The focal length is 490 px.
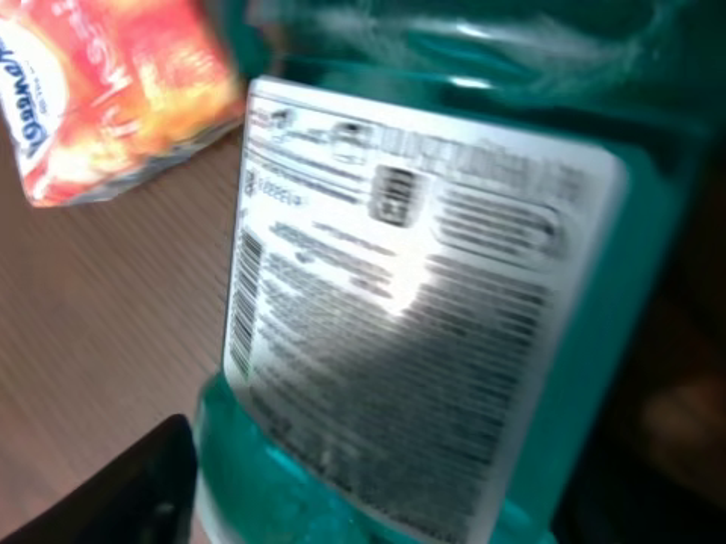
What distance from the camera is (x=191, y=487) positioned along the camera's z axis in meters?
0.09

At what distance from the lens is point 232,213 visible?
0.394ft

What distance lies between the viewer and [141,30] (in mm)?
81

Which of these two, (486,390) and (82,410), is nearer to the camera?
(486,390)

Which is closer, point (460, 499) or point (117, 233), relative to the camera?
point (460, 499)

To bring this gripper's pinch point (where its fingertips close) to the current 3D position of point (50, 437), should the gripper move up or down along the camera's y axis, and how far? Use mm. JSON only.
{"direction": "down", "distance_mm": 30}

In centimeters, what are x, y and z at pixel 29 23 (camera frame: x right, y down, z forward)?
(-6.2, -4.6, 8.9)

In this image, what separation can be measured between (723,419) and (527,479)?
0.130 feet

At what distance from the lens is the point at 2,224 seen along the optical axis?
0.551 ft

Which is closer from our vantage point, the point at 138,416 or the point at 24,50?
the point at 24,50

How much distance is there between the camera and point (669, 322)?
82mm

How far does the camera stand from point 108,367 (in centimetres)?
15.9

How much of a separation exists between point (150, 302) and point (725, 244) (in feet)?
0.45

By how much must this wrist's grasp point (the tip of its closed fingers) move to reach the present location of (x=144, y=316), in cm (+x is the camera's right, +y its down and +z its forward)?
(-6.3, -2.1, 4.9)

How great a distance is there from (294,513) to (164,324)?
7.7cm

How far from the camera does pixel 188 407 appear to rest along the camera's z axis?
14.5 centimetres

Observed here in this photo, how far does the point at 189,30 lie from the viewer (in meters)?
0.08

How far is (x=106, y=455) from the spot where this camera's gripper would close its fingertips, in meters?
0.12

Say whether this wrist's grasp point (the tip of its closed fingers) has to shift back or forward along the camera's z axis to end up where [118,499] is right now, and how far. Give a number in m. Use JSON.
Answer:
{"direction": "back", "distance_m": 0.030}

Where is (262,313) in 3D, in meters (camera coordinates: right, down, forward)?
(-0.017, 0.007, 0.081)

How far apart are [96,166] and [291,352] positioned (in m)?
0.06

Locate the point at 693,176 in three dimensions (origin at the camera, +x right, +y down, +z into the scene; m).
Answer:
(0.051, -0.015, 0.076)

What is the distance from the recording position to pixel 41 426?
0.621ft

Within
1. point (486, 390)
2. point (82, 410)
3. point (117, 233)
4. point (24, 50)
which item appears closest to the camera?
point (486, 390)

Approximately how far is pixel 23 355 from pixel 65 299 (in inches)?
1.68

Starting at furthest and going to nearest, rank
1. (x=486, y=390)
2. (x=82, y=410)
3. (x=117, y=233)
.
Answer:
(x=82, y=410) > (x=117, y=233) > (x=486, y=390)

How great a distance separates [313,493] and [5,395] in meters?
0.18
